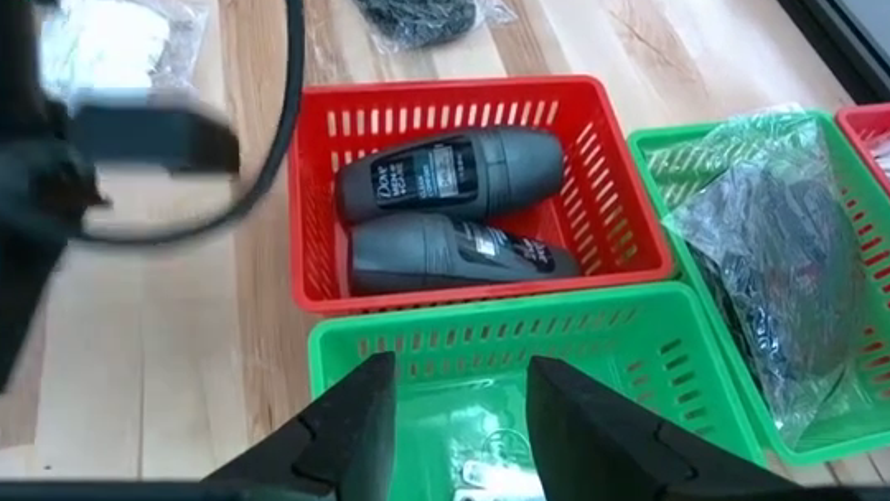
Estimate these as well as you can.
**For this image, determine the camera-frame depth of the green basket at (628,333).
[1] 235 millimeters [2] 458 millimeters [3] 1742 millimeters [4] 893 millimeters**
1

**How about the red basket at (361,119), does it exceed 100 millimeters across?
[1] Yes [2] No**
1

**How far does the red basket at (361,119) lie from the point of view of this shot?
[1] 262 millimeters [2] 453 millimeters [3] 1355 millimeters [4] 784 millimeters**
1

